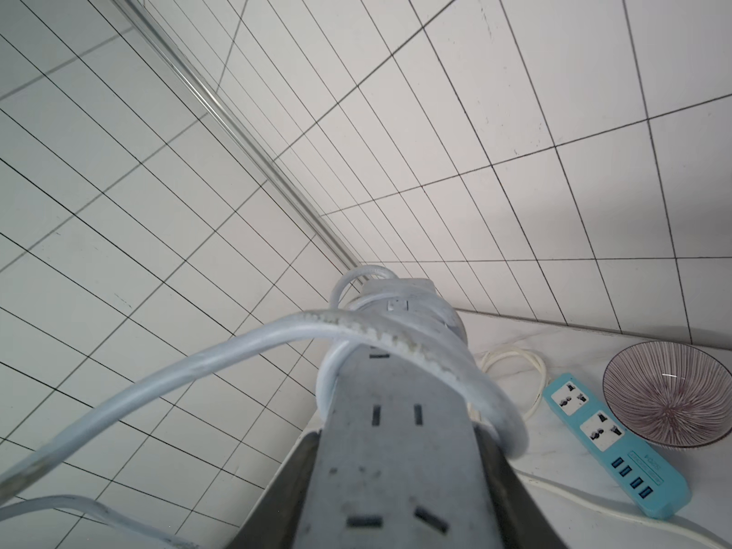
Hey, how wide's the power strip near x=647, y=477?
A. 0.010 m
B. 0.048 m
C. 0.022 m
B. 0.048 m
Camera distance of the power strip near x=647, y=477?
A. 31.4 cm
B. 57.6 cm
A. 31.4 cm
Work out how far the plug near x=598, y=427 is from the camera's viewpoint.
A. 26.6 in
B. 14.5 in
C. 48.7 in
B. 14.5 in
